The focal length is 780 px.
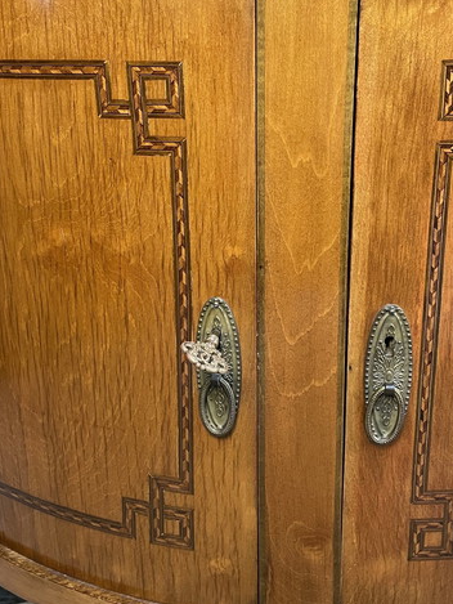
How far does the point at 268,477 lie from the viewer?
0.65 metres

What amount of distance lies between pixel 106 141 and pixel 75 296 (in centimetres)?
14

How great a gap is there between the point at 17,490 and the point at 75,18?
452mm

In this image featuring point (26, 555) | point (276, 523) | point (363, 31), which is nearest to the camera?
point (363, 31)

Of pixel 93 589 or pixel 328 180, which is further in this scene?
pixel 93 589

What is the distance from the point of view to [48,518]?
0.76 metres

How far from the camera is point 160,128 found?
60cm

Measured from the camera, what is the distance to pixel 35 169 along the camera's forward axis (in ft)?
2.16

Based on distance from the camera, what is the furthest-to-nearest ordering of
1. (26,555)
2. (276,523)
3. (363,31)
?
(26,555), (276,523), (363,31)

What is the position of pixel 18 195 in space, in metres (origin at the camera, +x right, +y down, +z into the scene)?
(-0.18, -0.09, 0.67)

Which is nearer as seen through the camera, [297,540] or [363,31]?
[363,31]

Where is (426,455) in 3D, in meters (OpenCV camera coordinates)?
(0.16, 0.13, 0.64)

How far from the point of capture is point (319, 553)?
663mm

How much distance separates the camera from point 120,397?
0.69 metres

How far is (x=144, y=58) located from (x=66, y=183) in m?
0.13

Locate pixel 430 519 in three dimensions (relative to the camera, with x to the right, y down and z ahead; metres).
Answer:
(0.17, 0.18, 0.66)

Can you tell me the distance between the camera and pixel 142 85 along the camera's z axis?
0.59 m

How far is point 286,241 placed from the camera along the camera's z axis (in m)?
0.59

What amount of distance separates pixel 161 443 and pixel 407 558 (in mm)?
229

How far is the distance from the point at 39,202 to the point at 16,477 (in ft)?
0.92

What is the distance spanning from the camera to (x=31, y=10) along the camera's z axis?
0.61m

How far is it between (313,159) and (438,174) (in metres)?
0.10

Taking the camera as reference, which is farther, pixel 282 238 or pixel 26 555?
pixel 26 555
